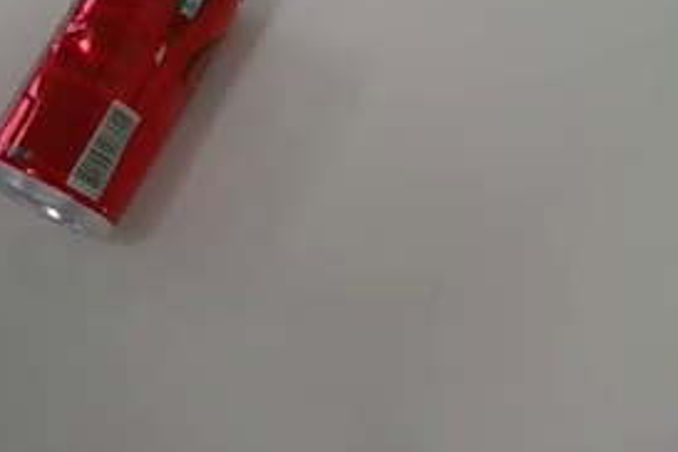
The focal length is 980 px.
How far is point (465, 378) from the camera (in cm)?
32.0
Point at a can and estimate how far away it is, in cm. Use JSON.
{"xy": [113, 70], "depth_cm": 32.5}
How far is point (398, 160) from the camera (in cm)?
35.3
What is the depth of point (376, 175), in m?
0.35
